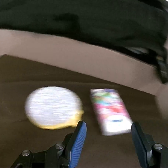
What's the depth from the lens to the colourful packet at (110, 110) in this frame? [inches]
8.6 inches.

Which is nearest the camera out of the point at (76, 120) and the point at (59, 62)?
The point at (76, 120).

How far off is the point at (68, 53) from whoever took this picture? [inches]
13.2 inches.

